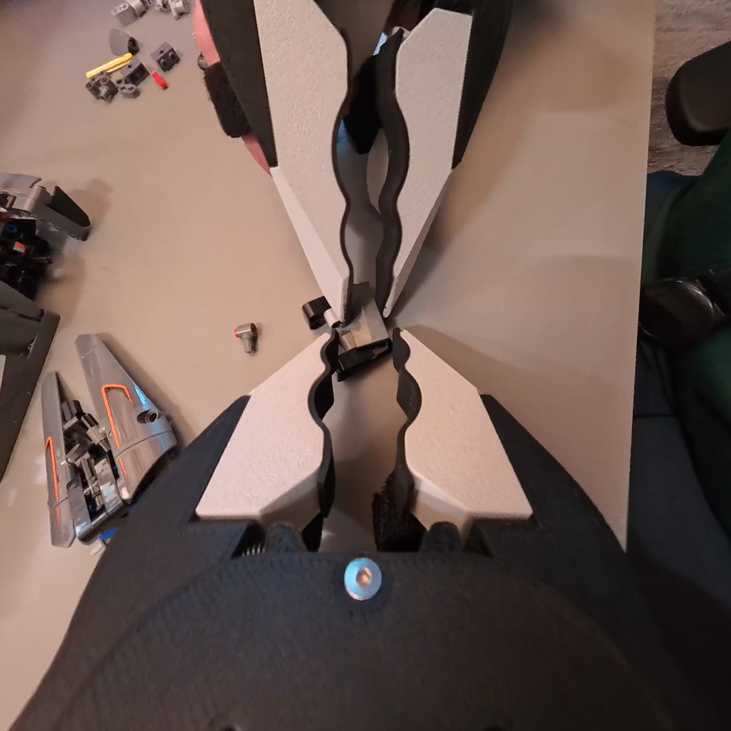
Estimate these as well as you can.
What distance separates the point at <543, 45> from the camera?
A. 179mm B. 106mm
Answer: A. 179mm
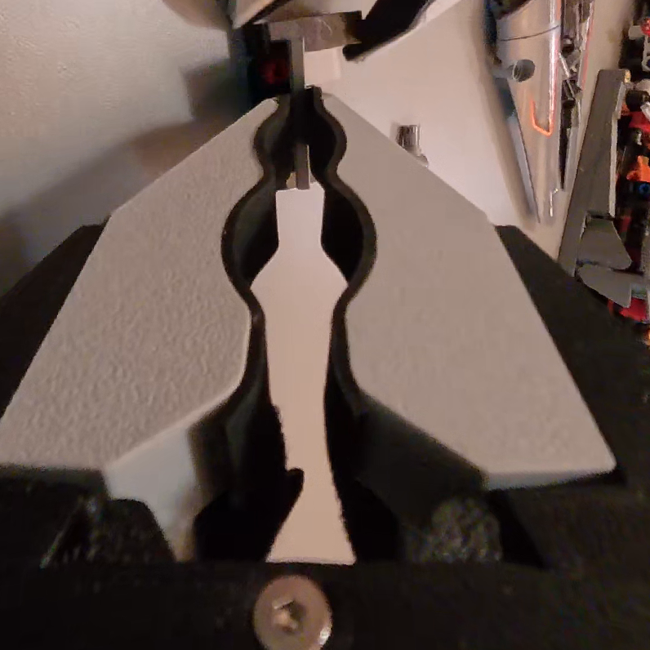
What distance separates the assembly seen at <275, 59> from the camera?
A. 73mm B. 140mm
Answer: B. 140mm
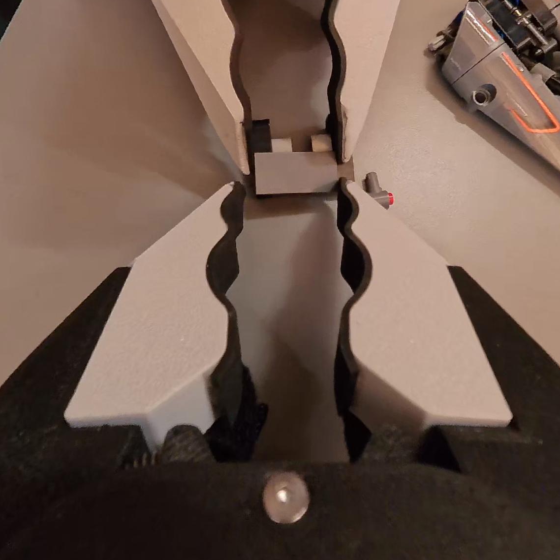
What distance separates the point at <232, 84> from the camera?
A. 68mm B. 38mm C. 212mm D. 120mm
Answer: D. 120mm
